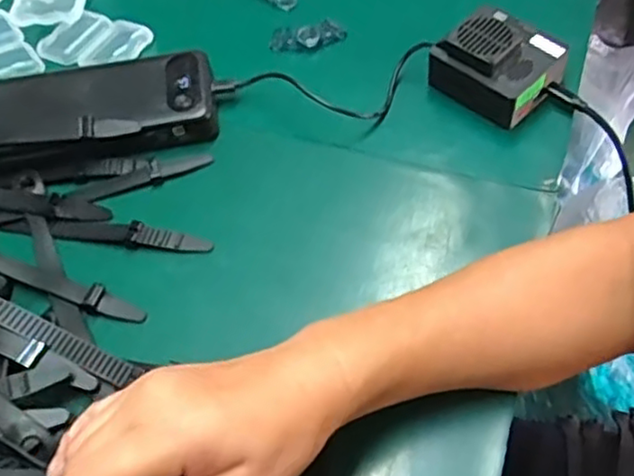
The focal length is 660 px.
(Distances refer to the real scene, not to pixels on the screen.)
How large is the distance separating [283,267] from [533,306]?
0.527 ft

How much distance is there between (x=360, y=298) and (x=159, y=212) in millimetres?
146

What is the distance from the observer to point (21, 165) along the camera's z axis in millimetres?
480

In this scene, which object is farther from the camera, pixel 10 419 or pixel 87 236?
pixel 87 236

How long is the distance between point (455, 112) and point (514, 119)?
45mm

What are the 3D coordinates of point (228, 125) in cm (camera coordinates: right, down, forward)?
(-6.3, -8.1, 49.8)

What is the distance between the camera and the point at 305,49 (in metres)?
0.530

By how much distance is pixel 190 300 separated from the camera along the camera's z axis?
413mm

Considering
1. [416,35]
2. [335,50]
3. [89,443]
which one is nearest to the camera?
[89,443]

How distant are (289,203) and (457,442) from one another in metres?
0.189

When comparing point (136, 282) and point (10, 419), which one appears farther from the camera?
point (136, 282)

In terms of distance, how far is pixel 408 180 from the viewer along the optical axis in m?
0.447

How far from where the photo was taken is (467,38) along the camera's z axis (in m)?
0.451

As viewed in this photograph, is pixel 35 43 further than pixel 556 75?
Yes

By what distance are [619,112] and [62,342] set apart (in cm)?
106.3

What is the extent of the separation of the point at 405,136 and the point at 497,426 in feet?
0.704

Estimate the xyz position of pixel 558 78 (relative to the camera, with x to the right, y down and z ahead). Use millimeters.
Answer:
(178, -117, 471)

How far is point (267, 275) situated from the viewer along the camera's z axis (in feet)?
1.365

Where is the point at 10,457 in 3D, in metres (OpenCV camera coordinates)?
(-0.143, 0.104, 0.338)

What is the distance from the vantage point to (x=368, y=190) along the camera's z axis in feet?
1.463

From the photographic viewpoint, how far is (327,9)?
1.057m

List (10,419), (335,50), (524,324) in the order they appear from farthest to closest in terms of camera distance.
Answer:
(335,50) → (10,419) → (524,324)

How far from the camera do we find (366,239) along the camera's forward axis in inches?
16.81
